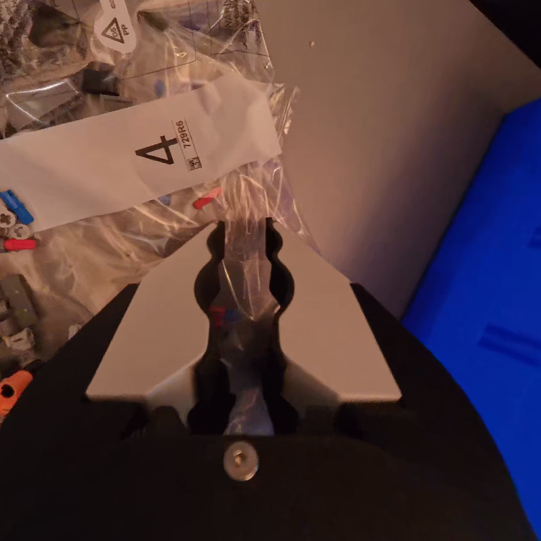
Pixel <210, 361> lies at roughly 2.9 in from the camera.
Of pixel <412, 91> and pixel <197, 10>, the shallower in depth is pixel <197, 10>.
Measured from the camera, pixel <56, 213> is 4.9 in away.
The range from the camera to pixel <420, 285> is 7.4 in.
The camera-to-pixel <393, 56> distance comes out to 6.5 in.
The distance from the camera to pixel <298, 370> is 2.8 in.
